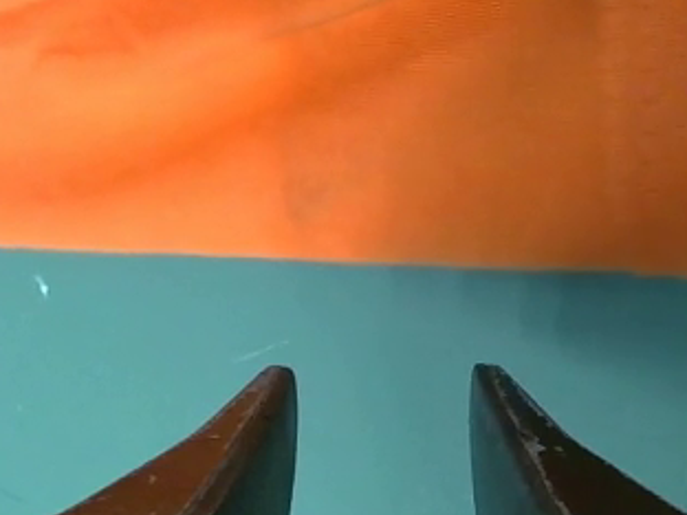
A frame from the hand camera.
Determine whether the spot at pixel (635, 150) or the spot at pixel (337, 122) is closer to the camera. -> The spot at pixel (635, 150).
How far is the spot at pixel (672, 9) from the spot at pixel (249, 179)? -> 8.4 centimetres.
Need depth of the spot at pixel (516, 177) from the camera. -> 13.0 centimetres.
